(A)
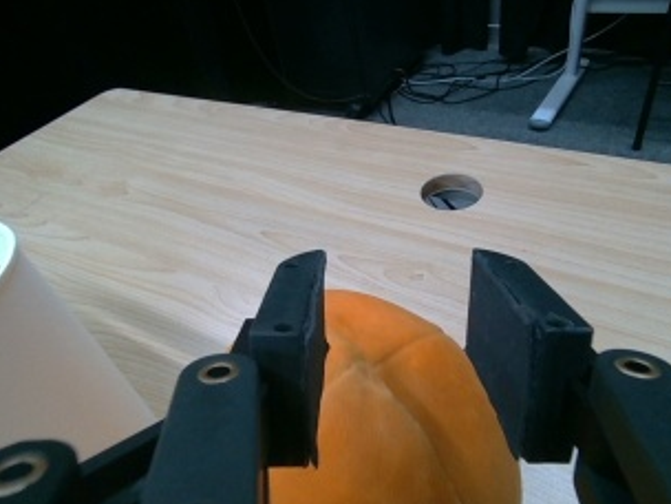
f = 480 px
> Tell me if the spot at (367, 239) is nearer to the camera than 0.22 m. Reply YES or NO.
NO
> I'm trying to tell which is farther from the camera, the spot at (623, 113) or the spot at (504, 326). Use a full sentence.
When the spot at (623, 113) and the spot at (504, 326) are compared by camera distance, the farther is the spot at (623, 113).
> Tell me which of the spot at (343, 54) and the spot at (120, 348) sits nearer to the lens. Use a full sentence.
The nearer to the camera, of the spot at (343, 54) and the spot at (120, 348), is the spot at (120, 348).
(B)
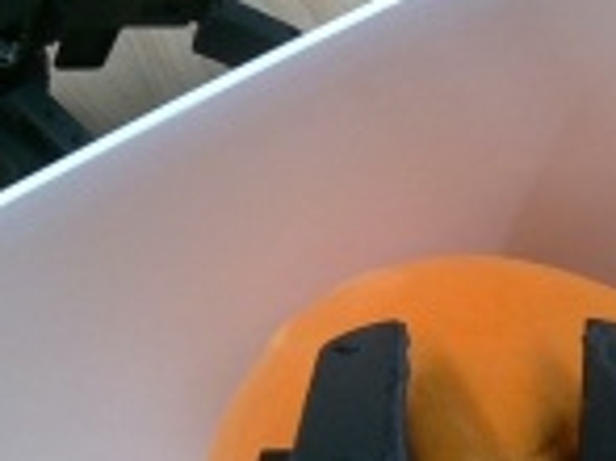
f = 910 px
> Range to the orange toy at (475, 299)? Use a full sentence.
The orange toy at (475, 299) has a depth from the camera of 0.14 m.
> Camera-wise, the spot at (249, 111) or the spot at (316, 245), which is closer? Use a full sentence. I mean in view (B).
Comparing the spot at (249, 111) with the spot at (316, 245), the nearer to the camera is the spot at (249, 111).
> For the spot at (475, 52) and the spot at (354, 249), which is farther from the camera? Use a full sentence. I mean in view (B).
Between the spot at (475, 52) and the spot at (354, 249), the greater distance from the camera belongs to the spot at (354, 249).
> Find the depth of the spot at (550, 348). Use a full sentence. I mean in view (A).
The spot at (550, 348) lies at roughly 0.07 m from the camera.
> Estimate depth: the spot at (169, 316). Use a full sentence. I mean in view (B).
The camera is separated from the spot at (169, 316) by 0.16 m.
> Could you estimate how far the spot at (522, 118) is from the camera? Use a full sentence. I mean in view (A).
The z-distance from the camera to the spot at (522, 118) is 1.62 m.
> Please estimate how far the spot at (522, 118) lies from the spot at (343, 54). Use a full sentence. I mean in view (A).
As the crow flies, the spot at (522, 118) to the spot at (343, 54) is 0.65 m.
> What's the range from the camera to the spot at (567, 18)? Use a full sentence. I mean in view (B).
The distance between the lens and the spot at (567, 18) is 0.14 m.
